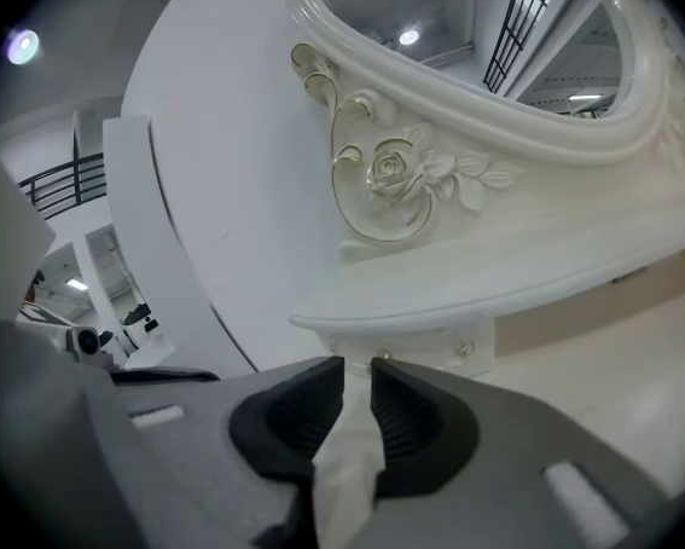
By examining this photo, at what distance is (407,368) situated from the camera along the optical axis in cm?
8.5

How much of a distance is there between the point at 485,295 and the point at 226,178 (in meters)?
0.526

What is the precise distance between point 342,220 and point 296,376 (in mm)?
200

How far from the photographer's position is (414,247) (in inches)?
8.44

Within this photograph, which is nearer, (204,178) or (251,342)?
(204,178)

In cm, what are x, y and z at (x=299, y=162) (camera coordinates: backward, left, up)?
(-27.6, 7.6, 18.8)

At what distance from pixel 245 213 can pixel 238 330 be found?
56.6cm

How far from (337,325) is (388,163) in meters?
0.166

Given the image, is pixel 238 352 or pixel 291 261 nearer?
pixel 291 261

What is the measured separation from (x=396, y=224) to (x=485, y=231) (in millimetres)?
104

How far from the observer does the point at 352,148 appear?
19.3cm

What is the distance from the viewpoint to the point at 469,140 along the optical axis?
0.133 m

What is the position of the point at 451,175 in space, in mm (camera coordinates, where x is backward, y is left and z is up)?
(-159, -114, 105)

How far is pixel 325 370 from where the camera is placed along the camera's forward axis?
9.2cm

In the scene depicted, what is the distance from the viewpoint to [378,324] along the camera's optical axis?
11.5cm

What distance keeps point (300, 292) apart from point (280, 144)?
0.300 metres

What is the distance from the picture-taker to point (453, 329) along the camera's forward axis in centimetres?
11.4

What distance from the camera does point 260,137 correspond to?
11.30 inches

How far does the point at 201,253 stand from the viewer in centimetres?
60.7

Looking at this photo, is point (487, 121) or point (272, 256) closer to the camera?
point (487, 121)

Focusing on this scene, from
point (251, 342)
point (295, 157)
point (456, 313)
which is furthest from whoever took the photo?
point (251, 342)

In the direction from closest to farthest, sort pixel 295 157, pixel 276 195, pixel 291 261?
pixel 295 157 → pixel 276 195 → pixel 291 261

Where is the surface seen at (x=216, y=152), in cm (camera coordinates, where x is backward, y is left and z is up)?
(-35.7, 32.0, 29.9)
